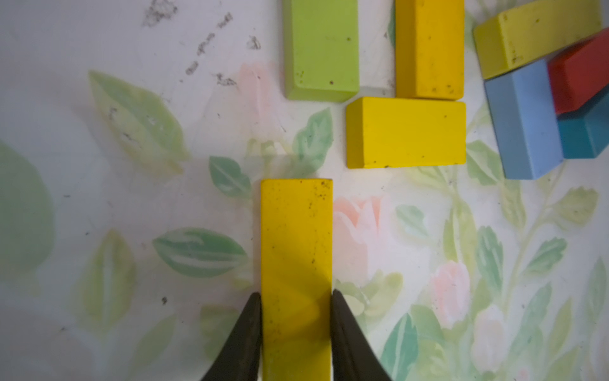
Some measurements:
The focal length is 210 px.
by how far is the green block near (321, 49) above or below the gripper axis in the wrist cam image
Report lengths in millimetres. 95 millimeters up
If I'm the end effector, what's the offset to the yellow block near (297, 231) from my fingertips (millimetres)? 0 millimeters left, 33 millimeters up and 6 millimeters forward
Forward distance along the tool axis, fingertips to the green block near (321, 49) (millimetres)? 38 millimeters
